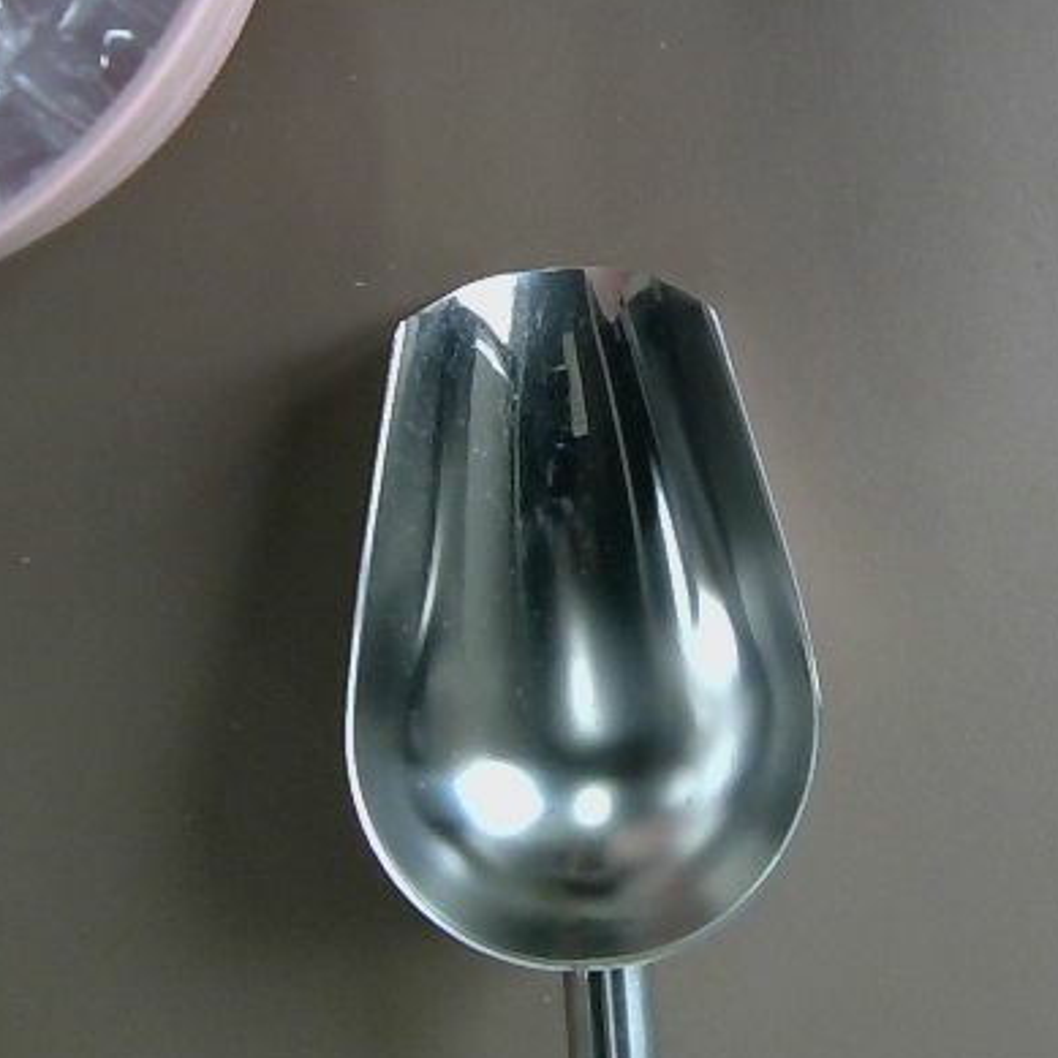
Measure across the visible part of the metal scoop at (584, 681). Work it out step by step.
Actual span ≈ 14.9 cm
Endpoints: (563, 970), (616, 273)
Span in the image = sqrt((616 - 563)^2 + (970 - 273)^2) = 699 px
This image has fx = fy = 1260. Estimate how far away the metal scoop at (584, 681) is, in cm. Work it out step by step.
Depth = focal length * actual span / span in the image = 1260 * 14.9 / 699 = 26.9 cm
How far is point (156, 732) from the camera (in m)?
0.298
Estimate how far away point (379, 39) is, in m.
0.292
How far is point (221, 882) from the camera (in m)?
0.301
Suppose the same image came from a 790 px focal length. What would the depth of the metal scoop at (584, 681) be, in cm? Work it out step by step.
Depth = focal length * actual span / span in the image = 790 * 14.9 / 699 = 16.8 cm
